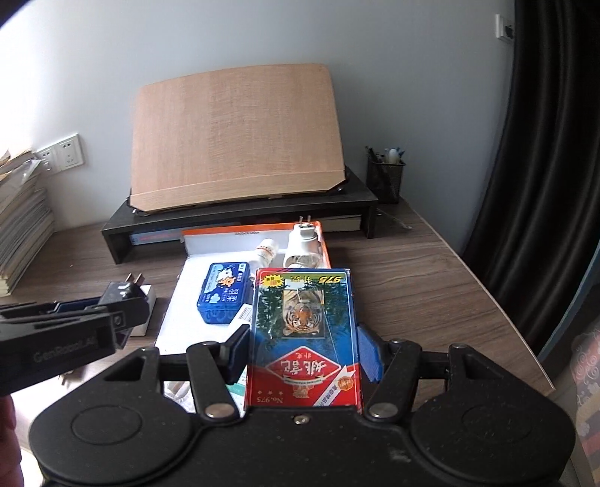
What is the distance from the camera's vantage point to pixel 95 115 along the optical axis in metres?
0.449

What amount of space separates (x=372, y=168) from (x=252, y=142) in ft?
0.890

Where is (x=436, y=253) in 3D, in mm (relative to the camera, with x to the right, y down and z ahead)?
(237, -16, 452)

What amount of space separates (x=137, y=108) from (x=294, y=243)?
42.0 cm

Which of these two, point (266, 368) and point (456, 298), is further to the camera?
point (456, 298)

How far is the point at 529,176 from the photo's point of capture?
1.609ft

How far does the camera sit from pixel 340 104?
538 mm

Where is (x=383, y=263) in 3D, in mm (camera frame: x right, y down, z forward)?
(130, 0, 434)

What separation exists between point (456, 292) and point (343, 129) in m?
0.419

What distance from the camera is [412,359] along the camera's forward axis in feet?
0.262

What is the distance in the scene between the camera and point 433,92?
1.731 ft

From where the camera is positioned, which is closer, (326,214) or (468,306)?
(468,306)

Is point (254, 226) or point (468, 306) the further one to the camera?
point (254, 226)

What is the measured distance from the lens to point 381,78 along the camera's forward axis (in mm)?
506

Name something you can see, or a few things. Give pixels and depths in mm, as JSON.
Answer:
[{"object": "orange-rimmed tray", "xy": [225, 234], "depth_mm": 441}, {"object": "tiger card box", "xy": [304, 337], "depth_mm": 131}]

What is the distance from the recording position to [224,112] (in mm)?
440

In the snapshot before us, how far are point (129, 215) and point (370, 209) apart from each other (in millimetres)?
430

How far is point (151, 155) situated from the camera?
16.96 inches
